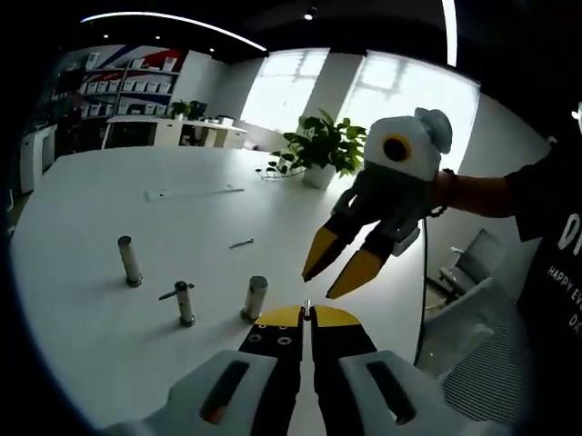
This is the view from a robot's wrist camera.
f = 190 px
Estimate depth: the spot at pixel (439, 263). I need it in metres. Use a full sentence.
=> The depth of the spot at pixel (439, 263) is 2.04m.
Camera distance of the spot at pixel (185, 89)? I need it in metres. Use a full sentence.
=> In camera coordinates, the spot at pixel (185, 89) has a depth of 3.42m.
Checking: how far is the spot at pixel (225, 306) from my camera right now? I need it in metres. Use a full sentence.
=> The spot at pixel (225, 306) appears at a camera distance of 0.21m.
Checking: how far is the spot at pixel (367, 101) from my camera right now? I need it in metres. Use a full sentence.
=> The scene depth at the spot at pixel (367, 101) is 2.32m.
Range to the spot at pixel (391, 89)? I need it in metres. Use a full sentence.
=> The range from the camera to the spot at pixel (391, 89) is 2.07m.
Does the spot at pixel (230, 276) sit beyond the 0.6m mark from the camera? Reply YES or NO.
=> NO
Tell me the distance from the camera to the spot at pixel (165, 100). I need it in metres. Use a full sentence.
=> The spot at pixel (165, 100) lies at roughly 3.16m from the camera.
